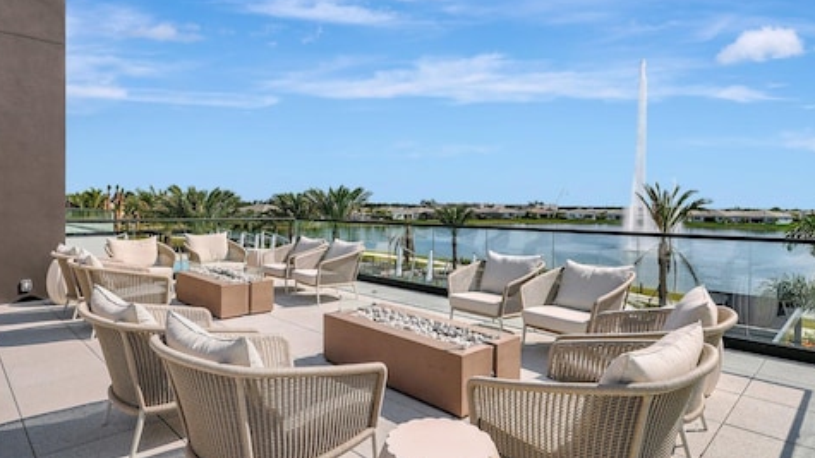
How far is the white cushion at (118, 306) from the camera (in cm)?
281.4
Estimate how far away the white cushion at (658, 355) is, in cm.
192.7
